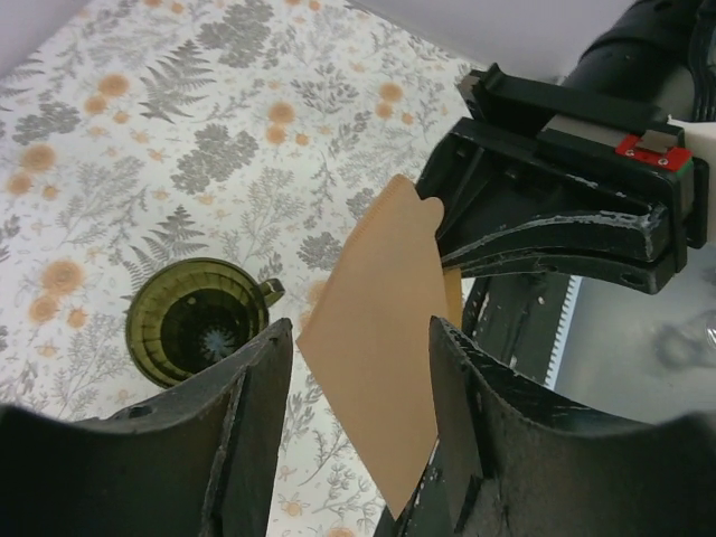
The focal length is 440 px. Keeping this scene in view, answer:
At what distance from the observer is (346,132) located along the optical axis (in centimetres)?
66.6

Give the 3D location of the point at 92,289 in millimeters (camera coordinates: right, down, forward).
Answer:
(-330, 23, 526)

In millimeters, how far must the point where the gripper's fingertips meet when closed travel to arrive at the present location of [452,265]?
61

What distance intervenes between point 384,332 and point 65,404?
0.46m

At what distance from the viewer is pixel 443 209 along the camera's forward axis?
19.0 cm

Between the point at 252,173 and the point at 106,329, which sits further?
the point at 252,173

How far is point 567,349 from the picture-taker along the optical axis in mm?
609

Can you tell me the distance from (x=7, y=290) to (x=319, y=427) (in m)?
0.40

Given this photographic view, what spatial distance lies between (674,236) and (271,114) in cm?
60.5

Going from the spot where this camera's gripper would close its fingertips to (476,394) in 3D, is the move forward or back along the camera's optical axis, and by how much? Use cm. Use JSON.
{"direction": "back", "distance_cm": 6.3}

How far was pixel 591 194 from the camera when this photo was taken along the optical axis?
15.0 cm

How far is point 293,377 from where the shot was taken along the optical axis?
53.3cm

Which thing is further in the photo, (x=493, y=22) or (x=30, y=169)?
(x=493, y=22)

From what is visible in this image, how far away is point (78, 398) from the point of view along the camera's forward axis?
48.5 centimetres

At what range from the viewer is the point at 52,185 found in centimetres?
55.9

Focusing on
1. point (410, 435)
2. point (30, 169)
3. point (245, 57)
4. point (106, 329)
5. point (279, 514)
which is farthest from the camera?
point (245, 57)

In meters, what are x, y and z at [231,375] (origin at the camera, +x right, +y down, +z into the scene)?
(-0.028, 0.022, 0.092)

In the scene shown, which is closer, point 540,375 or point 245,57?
point 540,375

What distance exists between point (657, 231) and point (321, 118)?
59.6cm

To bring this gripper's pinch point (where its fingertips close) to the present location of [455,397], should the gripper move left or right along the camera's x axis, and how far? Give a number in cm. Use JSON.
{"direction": "right", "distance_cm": 2.3}

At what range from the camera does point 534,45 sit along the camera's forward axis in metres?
0.76

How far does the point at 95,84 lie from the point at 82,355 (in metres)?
0.39

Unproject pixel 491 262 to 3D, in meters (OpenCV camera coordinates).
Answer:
(0.054, -0.003, 0.187)

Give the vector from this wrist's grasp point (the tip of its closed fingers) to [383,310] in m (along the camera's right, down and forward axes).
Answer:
(0.010, -0.001, 0.049)

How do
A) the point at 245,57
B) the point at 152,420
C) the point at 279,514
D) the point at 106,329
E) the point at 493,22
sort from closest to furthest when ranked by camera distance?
the point at 152,420 → the point at 279,514 → the point at 106,329 → the point at 245,57 → the point at 493,22

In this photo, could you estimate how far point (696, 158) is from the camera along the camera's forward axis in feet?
0.43

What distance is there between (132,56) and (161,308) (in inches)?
19.14
